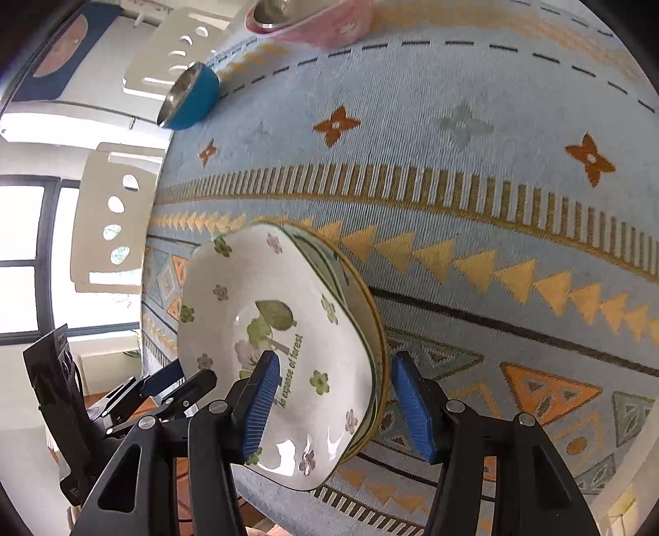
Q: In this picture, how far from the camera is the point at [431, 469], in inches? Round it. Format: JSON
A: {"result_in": 6}
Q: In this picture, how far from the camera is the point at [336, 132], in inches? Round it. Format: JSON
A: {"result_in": 7}
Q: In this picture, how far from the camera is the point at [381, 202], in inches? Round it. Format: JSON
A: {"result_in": 6}
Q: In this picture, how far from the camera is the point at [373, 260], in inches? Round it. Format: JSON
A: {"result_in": 6}
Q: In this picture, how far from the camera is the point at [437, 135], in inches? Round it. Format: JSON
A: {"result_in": 5}
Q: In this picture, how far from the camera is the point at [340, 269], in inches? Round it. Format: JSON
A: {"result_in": 5}
